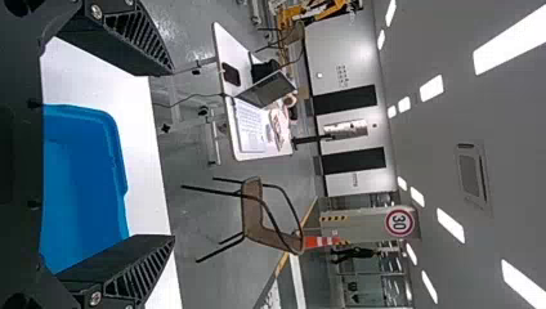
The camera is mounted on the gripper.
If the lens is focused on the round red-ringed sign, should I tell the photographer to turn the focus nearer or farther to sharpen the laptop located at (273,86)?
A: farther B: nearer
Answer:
B
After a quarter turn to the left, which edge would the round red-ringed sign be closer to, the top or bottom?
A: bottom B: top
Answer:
B
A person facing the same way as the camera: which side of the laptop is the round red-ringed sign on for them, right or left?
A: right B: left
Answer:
A
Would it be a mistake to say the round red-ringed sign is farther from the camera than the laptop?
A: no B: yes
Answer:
A
